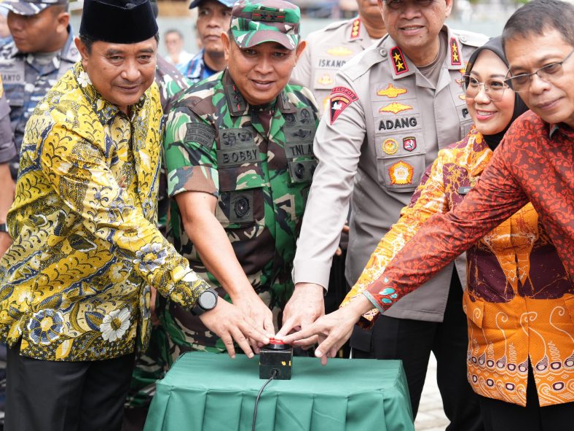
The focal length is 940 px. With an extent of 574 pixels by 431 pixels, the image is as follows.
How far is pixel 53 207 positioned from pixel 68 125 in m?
0.32

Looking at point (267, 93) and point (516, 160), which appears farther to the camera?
point (267, 93)

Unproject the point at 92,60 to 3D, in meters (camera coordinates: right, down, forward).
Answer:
(-0.63, -0.50, 3.09)

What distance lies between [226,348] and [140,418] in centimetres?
103

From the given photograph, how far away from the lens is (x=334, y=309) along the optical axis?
396 cm

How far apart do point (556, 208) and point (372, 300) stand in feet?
2.08

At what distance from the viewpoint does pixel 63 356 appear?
3.25 meters

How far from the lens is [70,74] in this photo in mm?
3198

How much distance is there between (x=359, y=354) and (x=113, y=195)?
3.98 feet

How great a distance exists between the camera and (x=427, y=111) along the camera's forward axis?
139 inches

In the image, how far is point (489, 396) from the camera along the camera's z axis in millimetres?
2961

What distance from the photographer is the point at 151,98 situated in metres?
3.44

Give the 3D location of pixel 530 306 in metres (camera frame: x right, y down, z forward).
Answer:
(0.74, 0.28, 2.85)

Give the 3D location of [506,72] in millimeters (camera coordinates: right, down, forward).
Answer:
(677, -440, 2875)

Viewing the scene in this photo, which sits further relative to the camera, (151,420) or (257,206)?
(257,206)

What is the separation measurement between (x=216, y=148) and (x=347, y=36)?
184 cm

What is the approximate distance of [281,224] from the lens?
3.47 meters

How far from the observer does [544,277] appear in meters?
2.84

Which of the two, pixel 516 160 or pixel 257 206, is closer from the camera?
pixel 516 160

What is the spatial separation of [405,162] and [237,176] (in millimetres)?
634

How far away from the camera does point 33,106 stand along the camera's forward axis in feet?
15.5
